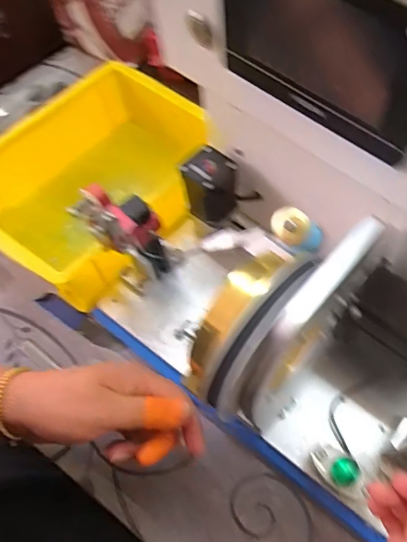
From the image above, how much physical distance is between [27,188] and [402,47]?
1.594 feet

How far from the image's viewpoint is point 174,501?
40.0cm

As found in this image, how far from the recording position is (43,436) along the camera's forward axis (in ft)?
1.142

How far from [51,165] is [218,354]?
42.9cm

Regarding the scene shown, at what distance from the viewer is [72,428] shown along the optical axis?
34.1cm

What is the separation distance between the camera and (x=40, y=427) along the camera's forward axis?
0.347m

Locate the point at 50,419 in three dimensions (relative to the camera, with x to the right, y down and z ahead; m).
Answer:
(-0.100, 0.107, 0.344)

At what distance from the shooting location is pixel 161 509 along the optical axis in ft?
1.309

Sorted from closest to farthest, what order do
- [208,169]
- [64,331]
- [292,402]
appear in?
[292,402]
[208,169]
[64,331]

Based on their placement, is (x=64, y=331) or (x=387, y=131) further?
(x=64, y=331)

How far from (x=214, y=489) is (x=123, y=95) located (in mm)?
465

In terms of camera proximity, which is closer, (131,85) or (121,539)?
(121,539)

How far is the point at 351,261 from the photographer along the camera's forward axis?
252 millimetres

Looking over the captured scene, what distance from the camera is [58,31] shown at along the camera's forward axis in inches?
31.57

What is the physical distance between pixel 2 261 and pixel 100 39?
14.28 inches

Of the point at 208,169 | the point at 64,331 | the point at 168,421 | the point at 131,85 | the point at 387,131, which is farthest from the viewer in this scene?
the point at 131,85

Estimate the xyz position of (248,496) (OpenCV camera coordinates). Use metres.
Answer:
(0.043, 0.200, 0.390)

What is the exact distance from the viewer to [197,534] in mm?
383

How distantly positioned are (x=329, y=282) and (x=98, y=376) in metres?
0.193

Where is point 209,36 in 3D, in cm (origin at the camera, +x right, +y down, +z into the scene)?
(1.0, -14.9, 31.8)

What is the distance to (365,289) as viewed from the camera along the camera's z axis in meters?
0.343

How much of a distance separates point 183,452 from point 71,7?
61.8cm
